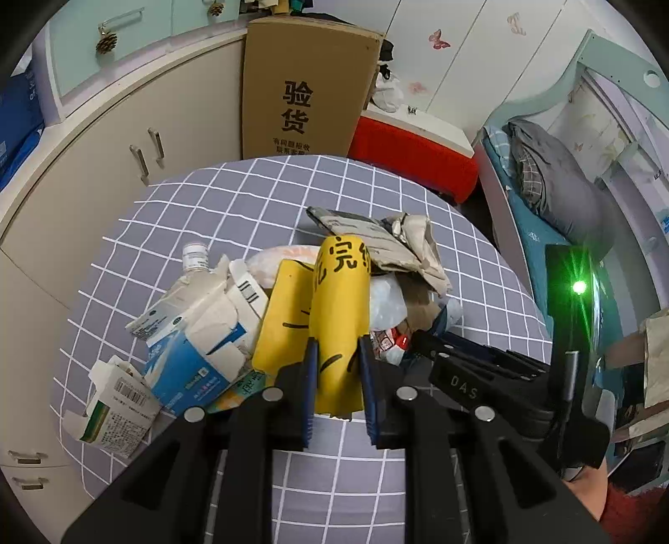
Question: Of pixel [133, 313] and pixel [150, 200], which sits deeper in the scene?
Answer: Pixel [150, 200]

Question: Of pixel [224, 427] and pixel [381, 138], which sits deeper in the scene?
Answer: Pixel [381, 138]

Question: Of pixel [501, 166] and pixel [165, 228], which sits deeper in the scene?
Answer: Pixel [501, 166]

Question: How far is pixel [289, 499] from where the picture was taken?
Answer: About 5.6 in

